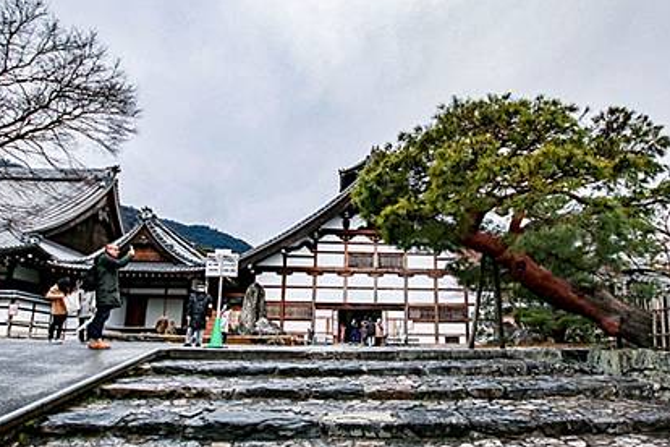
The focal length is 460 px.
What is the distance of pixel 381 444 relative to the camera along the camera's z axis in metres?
3.27

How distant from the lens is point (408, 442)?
10.9ft

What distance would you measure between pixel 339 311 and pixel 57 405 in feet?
43.5

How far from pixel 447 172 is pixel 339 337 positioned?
443 inches

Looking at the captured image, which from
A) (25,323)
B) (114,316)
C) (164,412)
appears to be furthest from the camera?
(114,316)

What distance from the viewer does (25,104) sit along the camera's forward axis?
257 inches

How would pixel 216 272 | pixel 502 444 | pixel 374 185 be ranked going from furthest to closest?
pixel 216 272 → pixel 374 185 → pixel 502 444

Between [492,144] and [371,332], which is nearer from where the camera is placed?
[492,144]

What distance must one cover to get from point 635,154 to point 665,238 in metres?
1.24

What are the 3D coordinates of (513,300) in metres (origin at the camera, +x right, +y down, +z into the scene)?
(3.91, 1.68, 9.79)

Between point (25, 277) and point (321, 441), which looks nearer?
point (321, 441)

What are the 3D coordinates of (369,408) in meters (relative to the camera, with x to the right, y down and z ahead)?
(0.31, 1.61, 3.97)

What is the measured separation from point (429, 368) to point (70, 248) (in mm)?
19101

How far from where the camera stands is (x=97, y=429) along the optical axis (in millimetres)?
3482

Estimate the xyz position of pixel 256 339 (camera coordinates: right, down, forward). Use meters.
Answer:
(-1.95, 2.93, 11.76)

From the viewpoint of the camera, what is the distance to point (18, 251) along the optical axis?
15.0m

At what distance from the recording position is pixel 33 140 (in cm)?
667

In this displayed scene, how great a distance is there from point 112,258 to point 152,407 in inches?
144

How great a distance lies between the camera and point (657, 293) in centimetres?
509

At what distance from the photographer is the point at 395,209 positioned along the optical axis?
6.96m

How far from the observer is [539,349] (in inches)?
243

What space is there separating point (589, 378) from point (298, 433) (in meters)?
3.40

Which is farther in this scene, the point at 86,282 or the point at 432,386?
the point at 86,282
